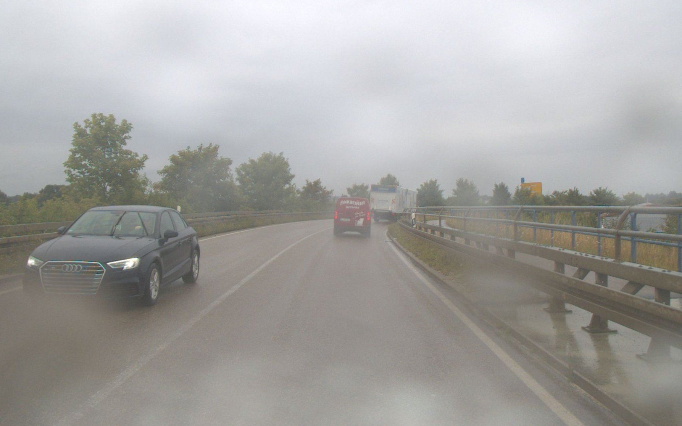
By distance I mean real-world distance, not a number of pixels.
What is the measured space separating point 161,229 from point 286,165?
4746 cm

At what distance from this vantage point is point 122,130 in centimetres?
2894

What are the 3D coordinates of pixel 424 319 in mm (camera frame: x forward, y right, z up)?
(8596, 1167, -1419)

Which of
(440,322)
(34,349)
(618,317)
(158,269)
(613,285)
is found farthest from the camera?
(158,269)

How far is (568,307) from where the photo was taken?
8431mm

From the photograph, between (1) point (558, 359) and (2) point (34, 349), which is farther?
(2) point (34, 349)

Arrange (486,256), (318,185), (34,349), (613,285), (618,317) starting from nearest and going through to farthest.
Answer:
(618,317), (34,349), (613,285), (486,256), (318,185)

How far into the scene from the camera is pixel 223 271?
14272 mm

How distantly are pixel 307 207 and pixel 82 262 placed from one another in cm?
6248

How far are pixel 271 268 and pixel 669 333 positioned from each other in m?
11.1

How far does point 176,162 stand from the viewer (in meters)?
40.7

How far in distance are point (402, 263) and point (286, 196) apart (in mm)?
40168

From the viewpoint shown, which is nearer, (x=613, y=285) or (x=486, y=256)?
(x=613, y=285)

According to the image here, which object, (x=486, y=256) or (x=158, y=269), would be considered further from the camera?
(x=486, y=256)

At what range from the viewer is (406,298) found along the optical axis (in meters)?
10.6

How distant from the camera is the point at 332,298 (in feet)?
34.0

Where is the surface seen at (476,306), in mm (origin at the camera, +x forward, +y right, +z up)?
(9688, 2133, -1393)

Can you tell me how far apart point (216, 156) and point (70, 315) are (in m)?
33.3

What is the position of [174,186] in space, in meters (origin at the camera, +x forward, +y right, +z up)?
(42.81, -11.56, 1.77)

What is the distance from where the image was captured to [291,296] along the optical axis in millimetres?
10719

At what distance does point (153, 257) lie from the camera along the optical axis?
9448mm

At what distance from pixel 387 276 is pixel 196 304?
571 cm

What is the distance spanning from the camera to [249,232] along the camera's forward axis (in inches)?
1356
